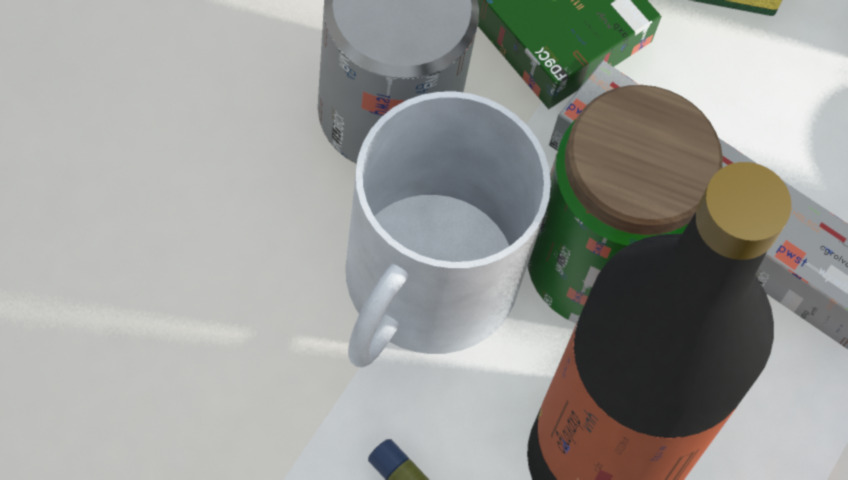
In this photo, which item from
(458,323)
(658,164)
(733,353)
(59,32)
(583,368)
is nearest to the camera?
(733,353)

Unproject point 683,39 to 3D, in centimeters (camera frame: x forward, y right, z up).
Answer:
(102.8, 14.1, 10.9)

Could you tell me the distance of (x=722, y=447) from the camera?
0.936 m

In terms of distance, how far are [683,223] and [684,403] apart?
0.129 m

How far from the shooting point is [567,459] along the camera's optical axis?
33.55 inches

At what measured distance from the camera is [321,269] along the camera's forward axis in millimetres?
957

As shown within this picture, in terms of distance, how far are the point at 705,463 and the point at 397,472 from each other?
15.4cm

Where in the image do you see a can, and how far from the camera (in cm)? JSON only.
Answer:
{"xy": [388, 60], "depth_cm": 88.3}

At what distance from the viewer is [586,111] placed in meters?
0.857

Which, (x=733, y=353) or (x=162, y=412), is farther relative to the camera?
(x=162, y=412)

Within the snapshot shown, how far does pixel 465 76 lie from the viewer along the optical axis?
0.932 m

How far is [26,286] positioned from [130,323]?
5.5cm

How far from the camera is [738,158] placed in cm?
96.0

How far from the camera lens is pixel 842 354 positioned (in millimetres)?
961

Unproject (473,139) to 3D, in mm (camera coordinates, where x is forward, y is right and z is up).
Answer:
(911, 24, 48)

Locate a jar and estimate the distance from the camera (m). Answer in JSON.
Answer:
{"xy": [619, 186], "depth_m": 0.844}

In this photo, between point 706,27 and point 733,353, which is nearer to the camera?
point 733,353

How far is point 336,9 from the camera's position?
892 millimetres

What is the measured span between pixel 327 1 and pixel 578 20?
0.160 meters
